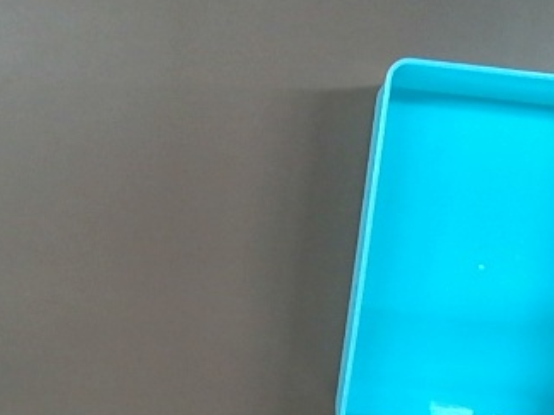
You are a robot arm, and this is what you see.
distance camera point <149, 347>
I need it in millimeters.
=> 595 millimeters
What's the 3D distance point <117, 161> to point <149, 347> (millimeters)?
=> 170 millimeters
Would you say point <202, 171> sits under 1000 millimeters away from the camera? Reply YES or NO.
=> YES
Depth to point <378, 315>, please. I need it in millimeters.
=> 595 millimeters
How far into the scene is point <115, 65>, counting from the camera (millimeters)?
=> 568 millimeters
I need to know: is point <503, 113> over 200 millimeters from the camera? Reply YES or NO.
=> YES
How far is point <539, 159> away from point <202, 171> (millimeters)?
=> 291 millimeters
